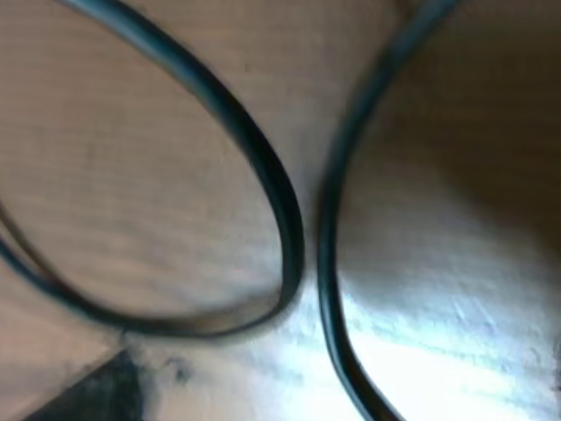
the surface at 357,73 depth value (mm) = 126
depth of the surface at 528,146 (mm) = 112
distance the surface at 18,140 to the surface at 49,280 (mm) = 47
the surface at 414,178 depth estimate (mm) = 124
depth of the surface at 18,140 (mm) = 175
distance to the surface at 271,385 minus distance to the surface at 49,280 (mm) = -29
